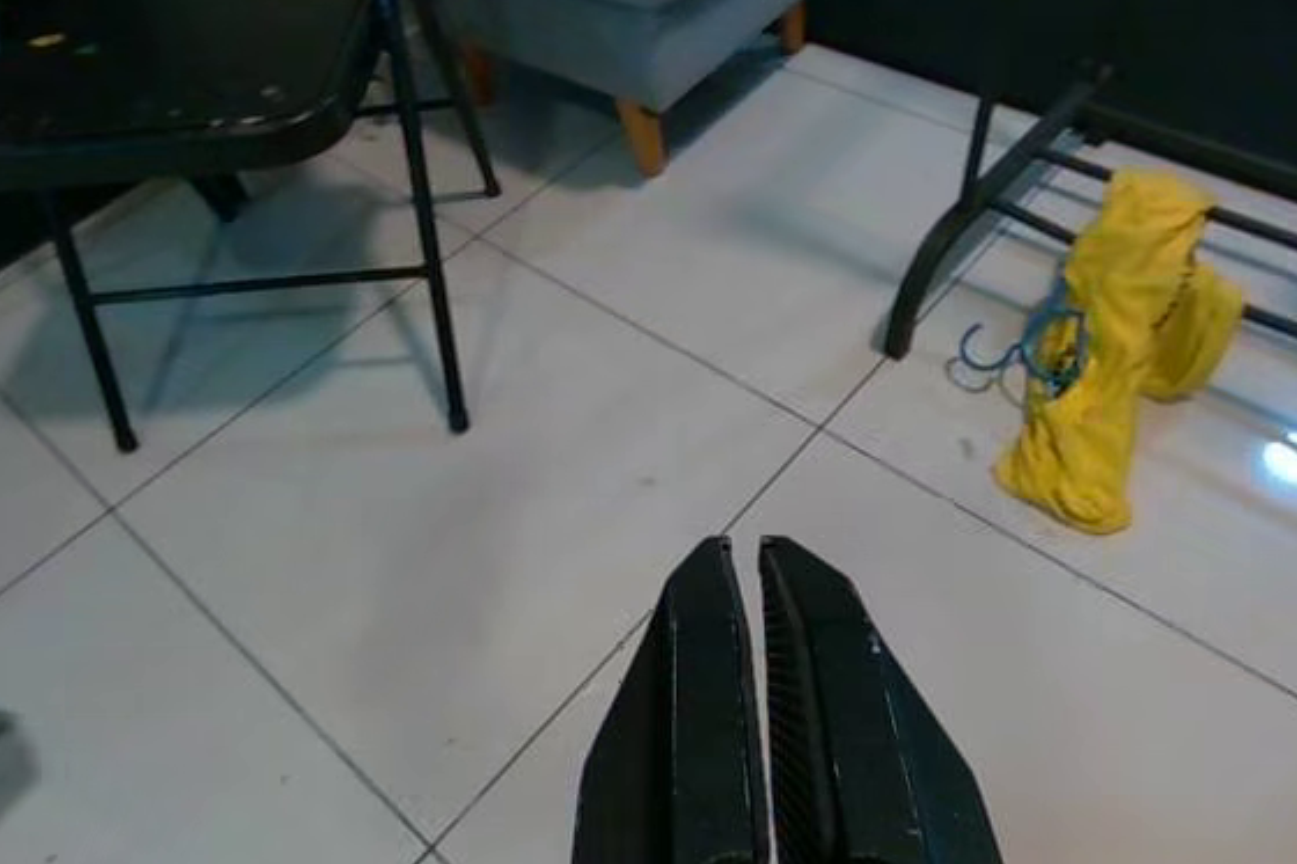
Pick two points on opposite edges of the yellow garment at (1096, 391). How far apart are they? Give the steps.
Actual span ≈ 35.6 cm
Edges: (1035, 503), (1205, 197)
Apparent span = √((1205 − 1035)² + (503 − 197)²) = 350 px
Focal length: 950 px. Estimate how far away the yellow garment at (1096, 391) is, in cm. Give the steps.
Distance from the camera = focal length × actual span ÷ apparent span = 950 × 35.6 ÷ 350 = 96.6 cm
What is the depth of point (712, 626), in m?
0.090
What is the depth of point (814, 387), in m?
1.032
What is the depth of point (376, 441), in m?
1.037
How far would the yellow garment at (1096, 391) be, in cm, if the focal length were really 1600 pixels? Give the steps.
Distance from the camera = focal length × actual span ÷ apparent span = 1600 × 35.6 ÷ 350 = 162.7 cm
